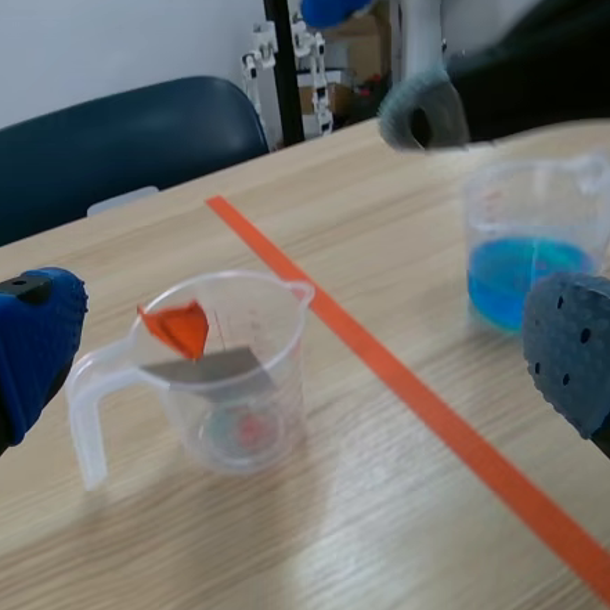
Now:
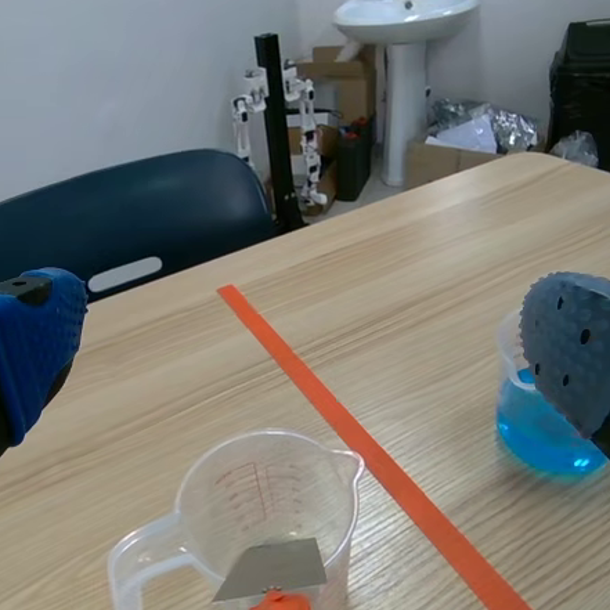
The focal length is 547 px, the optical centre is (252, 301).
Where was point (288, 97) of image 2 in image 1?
[298, 52]
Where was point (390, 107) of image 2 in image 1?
[405, 62]
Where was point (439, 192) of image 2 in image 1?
hidden
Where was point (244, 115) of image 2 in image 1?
[253, 71]
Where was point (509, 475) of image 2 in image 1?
[478, 335]
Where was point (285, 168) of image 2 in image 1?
[297, 125]
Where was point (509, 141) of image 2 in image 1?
hidden
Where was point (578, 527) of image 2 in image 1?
hidden
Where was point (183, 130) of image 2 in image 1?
hidden
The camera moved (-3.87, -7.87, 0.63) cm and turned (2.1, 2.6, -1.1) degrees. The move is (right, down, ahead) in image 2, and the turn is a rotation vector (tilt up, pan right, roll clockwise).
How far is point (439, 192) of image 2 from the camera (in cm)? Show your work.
Match in image 1: hidden, so can't triangulate
Depth ~ 72.8 cm
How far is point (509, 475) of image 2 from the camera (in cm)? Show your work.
Match in image 1: (478, 335)
Lens distortion: small
Corrected for the turn = (478, 335) rotated by (-2.1, -2.6, 1.1) degrees = (449, 358)
Disparity in y = 358 - 475 = -117 px
Pixels from centre = 358 - 301 = 57 px
Depth = (focal length * move down - pixels from centre * move ahead) / disparity = (547 * (-7.87) - 57 * 0.63) / (-117) = (-4304.89 - 35.91) / (-117) = -4340.8 / (-117) = 37.1 cm
